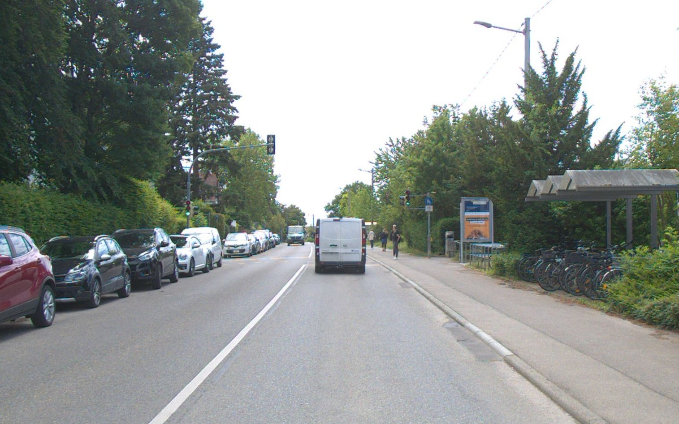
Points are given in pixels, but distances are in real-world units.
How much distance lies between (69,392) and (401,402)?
317 centimetres

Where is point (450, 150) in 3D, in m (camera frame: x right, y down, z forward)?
(6.58, -3.47, 42.93)

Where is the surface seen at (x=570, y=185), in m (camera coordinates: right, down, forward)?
(6.16, -0.68, 19.07)

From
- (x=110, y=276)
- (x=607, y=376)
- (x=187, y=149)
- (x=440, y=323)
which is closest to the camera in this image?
(x=607, y=376)

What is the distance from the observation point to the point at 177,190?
7504 cm

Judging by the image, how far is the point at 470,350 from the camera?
925 centimetres

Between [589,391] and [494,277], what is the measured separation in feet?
53.5

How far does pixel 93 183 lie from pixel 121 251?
1030 cm

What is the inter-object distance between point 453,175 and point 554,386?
36.5 meters

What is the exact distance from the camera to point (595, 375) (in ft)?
24.1

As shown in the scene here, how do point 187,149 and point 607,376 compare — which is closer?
point 607,376

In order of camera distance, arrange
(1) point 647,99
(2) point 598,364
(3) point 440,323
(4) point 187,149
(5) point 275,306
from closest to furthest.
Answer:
(2) point 598,364 → (3) point 440,323 → (5) point 275,306 → (1) point 647,99 → (4) point 187,149

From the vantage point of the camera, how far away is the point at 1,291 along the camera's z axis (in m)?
10.6

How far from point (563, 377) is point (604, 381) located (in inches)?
17.7

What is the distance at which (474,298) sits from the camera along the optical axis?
15.9 metres

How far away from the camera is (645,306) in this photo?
1177 centimetres

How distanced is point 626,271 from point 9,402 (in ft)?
35.9

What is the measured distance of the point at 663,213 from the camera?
18.5 metres

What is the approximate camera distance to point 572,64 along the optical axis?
23.1 meters

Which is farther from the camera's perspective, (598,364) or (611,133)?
(611,133)

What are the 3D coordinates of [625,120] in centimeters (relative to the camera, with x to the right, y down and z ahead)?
(853, -260, 2133)

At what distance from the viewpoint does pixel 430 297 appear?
1655 centimetres

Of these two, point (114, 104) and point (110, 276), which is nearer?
point (110, 276)
